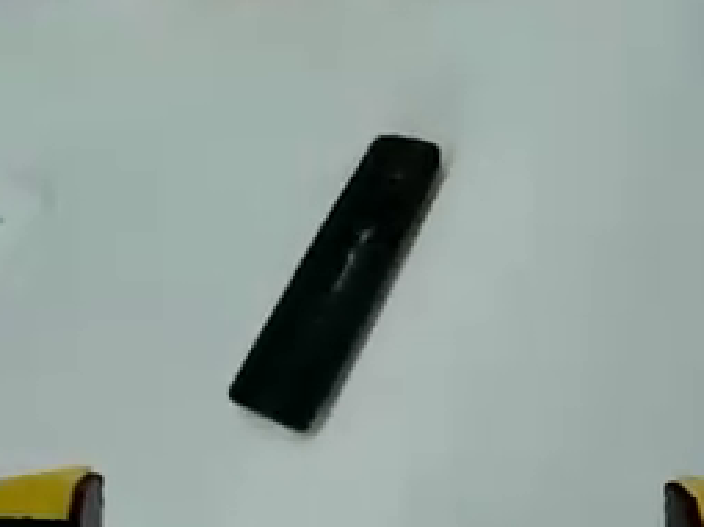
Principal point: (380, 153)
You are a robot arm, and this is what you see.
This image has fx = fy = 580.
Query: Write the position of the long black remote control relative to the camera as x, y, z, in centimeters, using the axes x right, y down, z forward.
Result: (-3.4, 6.0, 23.3)
